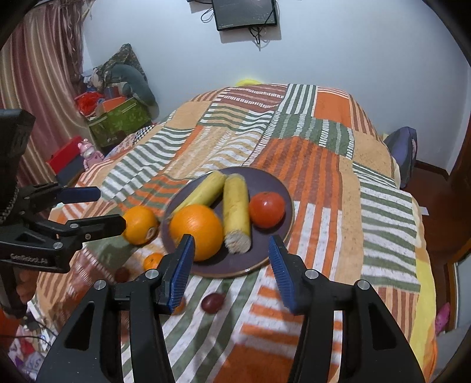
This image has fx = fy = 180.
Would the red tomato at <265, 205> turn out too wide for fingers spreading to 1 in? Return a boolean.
True
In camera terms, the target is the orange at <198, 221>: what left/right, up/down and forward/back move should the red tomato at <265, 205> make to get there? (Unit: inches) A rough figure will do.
Left: 3 in, down: 1 in, back: 1 in.
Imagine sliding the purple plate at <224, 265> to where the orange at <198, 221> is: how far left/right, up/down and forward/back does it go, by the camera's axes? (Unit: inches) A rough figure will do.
Left: 1 in, up: 2 in, back: 0 in.
